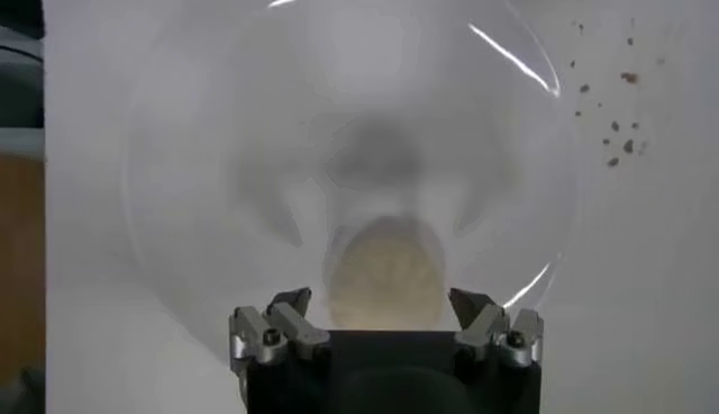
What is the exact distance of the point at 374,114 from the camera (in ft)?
0.898

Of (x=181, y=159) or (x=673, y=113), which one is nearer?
(x=181, y=159)

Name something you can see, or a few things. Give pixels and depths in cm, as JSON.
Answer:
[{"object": "baozi", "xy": [384, 272], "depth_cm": 27.4}]

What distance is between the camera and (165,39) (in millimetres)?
262

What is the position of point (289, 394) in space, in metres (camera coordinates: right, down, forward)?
(-0.026, 0.065, 0.128)

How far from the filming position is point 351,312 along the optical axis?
0.892ft

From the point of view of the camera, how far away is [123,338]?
259 millimetres

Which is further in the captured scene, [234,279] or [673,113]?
[673,113]

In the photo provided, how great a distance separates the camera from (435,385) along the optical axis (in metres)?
0.130

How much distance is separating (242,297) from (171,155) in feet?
0.365

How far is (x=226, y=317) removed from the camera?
0.866 ft

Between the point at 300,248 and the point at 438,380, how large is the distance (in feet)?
0.523

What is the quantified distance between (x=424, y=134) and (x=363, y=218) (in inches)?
3.08

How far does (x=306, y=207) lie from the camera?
26.9 cm

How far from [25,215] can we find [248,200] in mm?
1104

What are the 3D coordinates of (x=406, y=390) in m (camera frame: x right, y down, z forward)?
(0.015, 0.063, 0.126)

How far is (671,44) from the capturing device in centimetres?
30.1
